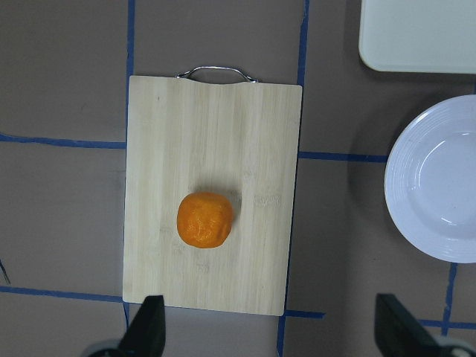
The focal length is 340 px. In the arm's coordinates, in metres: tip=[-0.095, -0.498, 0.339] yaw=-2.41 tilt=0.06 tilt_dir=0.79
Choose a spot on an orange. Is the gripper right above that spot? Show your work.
Orange: at (204, 220)
Spot straight below the gripper: (262, 194)
Error right in the image ≈ -0.074 m
Error up in the image ≈ -0.024 m
Image right, in the arm's axes = (cos(yaw), sin(yaw)) = (cos(-2.41), sin(-2.41)) = (-0.744, -0.668)
Image up, in the arm's axes = (-sin(yaw), cos(yaw)) = (0.668, -0.744)
Move = error right × image right + error up × image up = -0.074 × (-0.744, -0.668) + (-0.024) × (0.668, -0.744) = (0.039, 0.067) m
Target = tip + move = (-0.095, -0.498) + (0.039, 0.067) = (-0.056, -0.431) m
Length of the move = √(0.039² + 0.067²) = 0.078 m
Lined up (within 0.02 m)? 0.078 ≥ 0.02, so no
